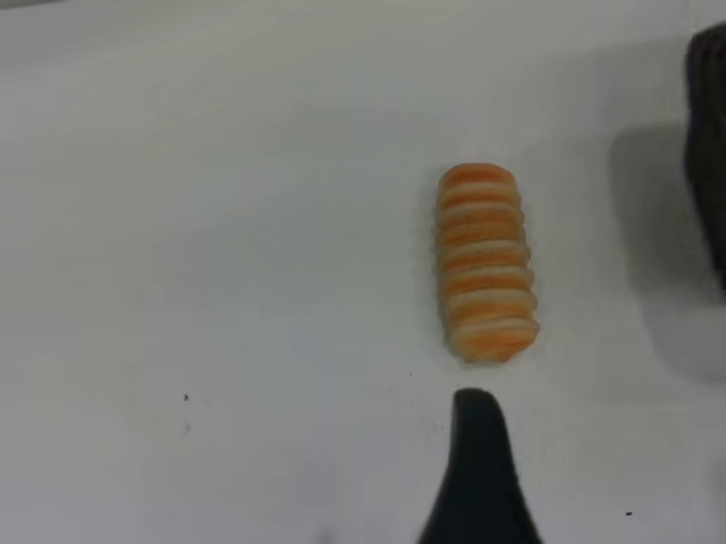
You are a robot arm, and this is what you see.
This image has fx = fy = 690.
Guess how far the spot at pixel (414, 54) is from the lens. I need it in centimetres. Close to 58.8 cm.
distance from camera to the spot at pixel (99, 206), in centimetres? 53.3 cm, roughly.
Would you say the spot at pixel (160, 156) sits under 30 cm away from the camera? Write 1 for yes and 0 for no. 0
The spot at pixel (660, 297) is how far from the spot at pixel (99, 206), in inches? Approximately 16.6 in.
